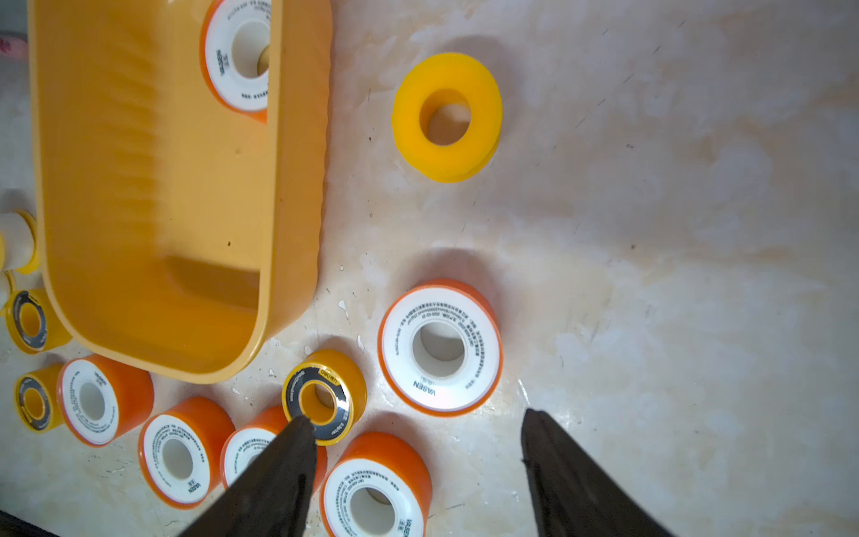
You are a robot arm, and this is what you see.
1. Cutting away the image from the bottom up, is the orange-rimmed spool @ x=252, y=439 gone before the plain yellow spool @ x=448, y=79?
yes
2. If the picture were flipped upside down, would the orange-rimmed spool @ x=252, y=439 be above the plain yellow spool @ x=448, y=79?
yes
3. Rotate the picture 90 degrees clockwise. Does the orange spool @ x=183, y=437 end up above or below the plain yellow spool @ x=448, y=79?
above
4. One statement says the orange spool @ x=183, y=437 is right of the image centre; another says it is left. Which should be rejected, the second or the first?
the first
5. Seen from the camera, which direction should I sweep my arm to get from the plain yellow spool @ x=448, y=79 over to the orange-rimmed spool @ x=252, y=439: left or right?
left
